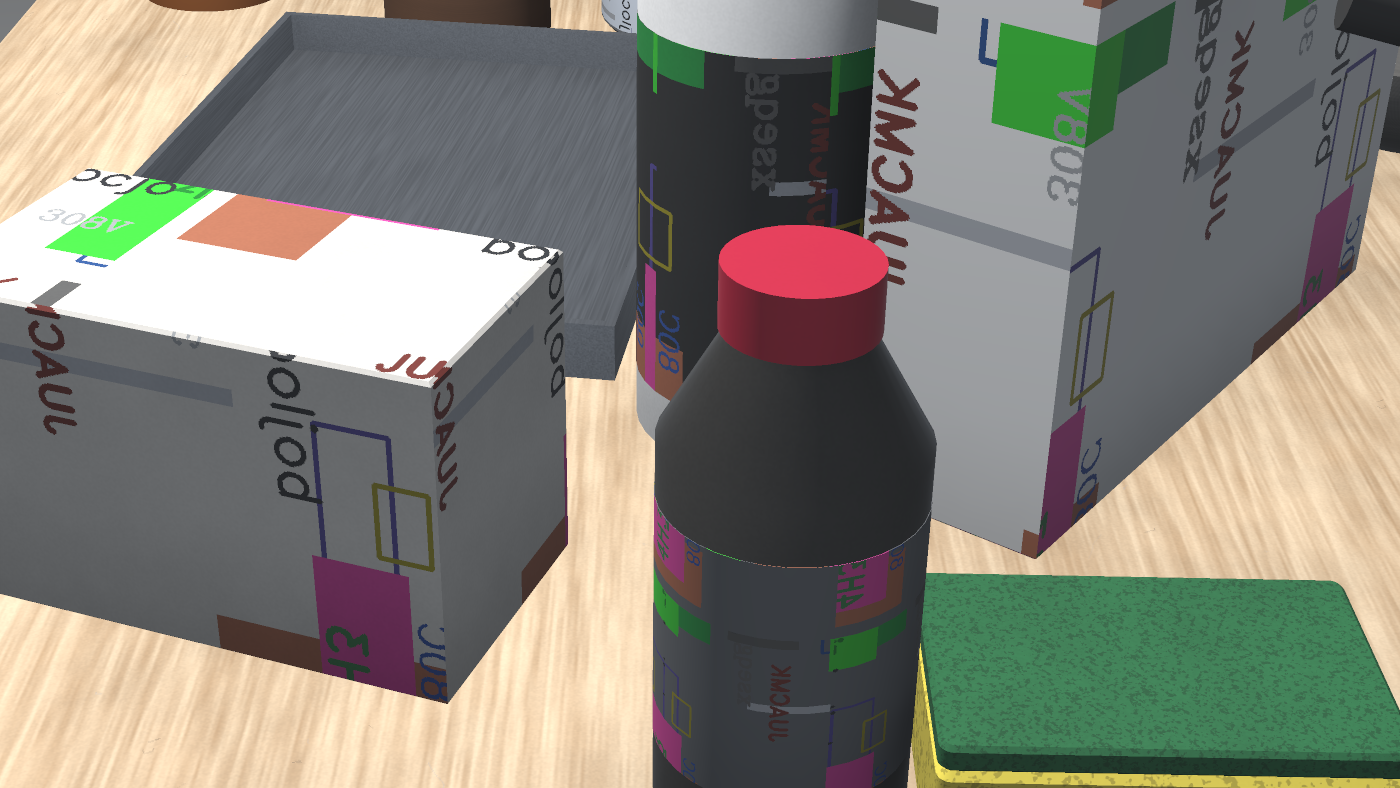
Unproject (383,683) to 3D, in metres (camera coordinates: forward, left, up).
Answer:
(0.442, 0.068, -0.062)

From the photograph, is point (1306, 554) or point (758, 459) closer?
point (758, 459)

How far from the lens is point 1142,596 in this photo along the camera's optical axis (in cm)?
42.1

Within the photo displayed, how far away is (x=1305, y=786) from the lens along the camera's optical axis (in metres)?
0.382

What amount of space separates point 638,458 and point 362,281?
0.114 meters

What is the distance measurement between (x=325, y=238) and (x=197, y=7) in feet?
1.320

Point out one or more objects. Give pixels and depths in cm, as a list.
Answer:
- box [279, 426]: 41.8 cm

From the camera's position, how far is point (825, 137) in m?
0.481

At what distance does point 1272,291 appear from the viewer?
0.573m

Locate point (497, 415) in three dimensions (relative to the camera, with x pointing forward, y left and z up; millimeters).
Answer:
(435, 43, -5)

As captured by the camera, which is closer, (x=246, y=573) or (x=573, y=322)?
(x=246, y=573)

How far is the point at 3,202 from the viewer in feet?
2.165

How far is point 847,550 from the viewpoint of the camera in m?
0.363

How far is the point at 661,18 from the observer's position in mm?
479

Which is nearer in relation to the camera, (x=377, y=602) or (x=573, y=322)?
(x=377, y=602)

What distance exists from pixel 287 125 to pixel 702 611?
39.0 centimetres

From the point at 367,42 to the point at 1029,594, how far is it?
0.437m

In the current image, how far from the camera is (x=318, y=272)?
1.449 ft
